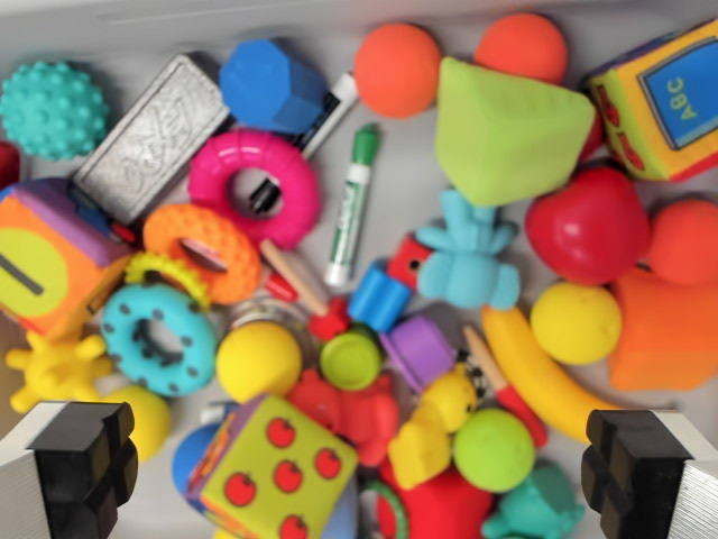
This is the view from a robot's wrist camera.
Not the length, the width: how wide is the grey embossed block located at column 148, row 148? approximately 5.2 cm
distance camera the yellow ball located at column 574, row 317 approximately 40.3 cm
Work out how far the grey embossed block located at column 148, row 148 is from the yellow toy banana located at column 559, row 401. approximately 35.4 cm
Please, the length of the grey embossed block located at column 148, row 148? approximately 13.1 cm
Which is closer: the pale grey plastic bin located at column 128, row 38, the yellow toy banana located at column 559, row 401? the pale grey plastic bin
